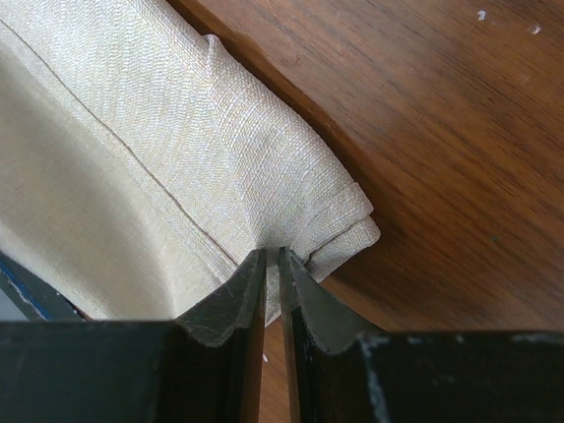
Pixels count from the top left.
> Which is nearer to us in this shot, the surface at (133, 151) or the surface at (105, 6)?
surface at (105, 6)
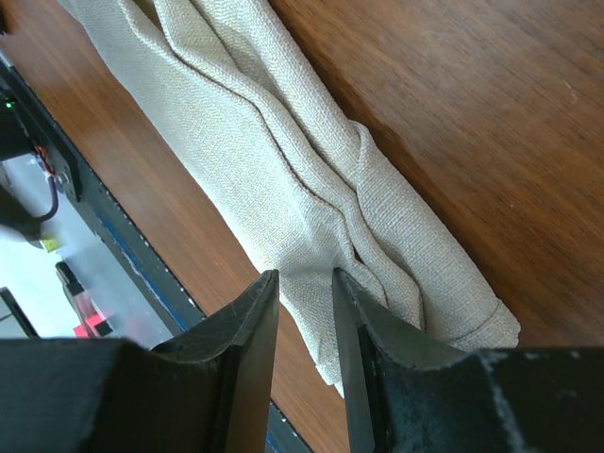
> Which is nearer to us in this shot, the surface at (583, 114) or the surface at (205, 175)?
surface at (583, 114)
